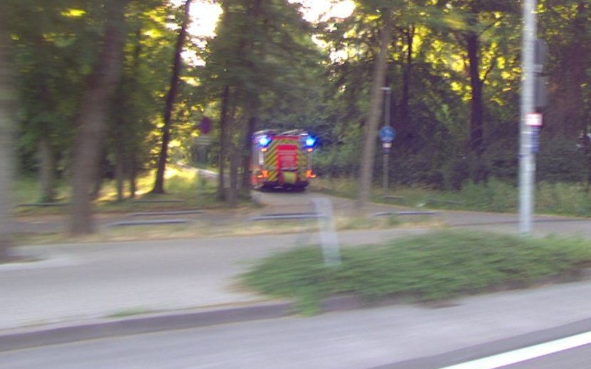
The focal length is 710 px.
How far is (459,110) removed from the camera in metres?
36.8

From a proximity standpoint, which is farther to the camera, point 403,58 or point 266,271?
point 403,58

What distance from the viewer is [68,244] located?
11.3m

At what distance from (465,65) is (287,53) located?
1091cm

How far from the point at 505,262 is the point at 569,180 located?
485 inches

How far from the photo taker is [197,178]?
4355cm

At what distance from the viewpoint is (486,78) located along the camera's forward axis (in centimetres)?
3280

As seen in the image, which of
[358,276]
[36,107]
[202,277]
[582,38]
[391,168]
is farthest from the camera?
[391,168]

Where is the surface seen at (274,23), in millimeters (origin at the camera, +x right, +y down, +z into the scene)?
(-717, -5777, 26648)

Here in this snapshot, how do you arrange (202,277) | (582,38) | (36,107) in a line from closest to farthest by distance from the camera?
(202,277)
(582,38)
(36,107)

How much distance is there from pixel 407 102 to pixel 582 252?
91.0 ft

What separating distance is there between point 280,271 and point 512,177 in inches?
725

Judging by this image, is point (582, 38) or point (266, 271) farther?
point (582, 38)

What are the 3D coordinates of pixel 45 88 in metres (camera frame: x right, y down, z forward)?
(-7.67, -2.90, 23.49)

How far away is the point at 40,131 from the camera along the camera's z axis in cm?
2340

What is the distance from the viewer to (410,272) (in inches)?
342

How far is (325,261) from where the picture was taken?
8.44 m

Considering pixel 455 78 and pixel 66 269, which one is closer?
pixel 66 269

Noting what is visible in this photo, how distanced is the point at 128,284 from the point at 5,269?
1.77 m

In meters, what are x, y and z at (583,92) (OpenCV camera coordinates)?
(10.45, -3.22, 24.48)

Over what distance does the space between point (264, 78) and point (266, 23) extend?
13.0 ft

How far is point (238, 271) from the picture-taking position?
354 inches

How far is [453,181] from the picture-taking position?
29.1m
